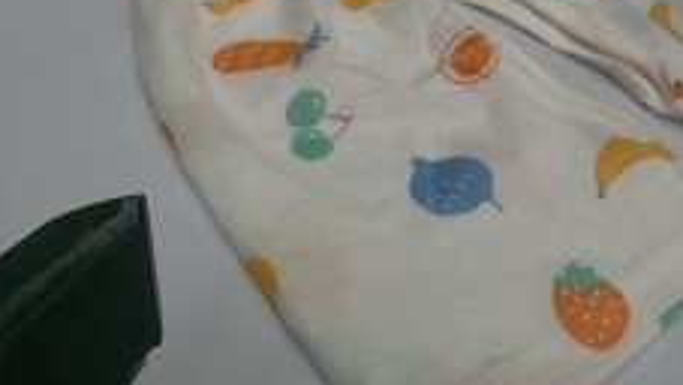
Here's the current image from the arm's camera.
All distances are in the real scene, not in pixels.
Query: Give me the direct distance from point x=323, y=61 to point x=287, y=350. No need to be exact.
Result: I get 5 inches.
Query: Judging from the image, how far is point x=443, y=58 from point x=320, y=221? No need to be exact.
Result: That's roughly 4 inches.
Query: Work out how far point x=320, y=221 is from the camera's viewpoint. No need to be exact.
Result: Close to 8 inches.
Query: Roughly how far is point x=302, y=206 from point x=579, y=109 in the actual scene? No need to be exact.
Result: About 5 inches, straight-line.
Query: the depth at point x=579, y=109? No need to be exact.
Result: Approximately 10 inches.
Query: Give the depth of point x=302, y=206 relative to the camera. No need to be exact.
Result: Depth: 8 inches.
